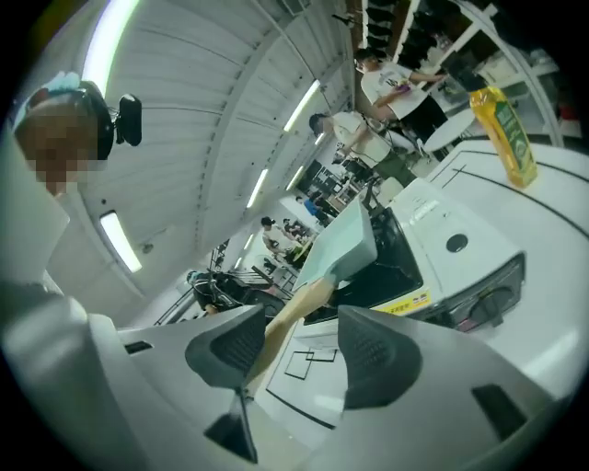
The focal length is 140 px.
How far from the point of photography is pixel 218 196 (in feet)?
10.143

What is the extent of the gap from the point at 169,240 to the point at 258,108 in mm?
3283

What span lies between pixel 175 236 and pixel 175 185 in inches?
52.78

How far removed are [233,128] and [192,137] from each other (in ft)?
2.612

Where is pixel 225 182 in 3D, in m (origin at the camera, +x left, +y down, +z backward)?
(1.678, -1.254, -2.982)

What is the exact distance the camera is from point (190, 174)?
1956 mm

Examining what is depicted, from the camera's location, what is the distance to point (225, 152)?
2.308 m

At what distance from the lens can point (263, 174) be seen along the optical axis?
3.309 meters

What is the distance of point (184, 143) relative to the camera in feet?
4.787

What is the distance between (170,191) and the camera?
178.7cm

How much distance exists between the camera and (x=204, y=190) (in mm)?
2419

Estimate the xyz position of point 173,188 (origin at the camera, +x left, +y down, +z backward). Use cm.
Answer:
(204.8, -78.6, -179.9)

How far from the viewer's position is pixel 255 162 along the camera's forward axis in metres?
3.400

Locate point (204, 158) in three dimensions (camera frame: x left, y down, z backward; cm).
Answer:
(160.1, -133.8, -198.6)

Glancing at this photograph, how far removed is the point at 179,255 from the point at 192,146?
9.215 feet

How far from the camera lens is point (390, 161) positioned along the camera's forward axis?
1149 millimetres
